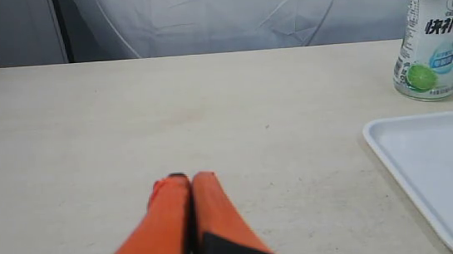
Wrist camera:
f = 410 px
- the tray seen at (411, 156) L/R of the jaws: right
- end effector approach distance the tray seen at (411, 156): 11.2 inches
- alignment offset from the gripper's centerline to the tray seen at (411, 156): right by 9.3 inches; down by 5.5 inches
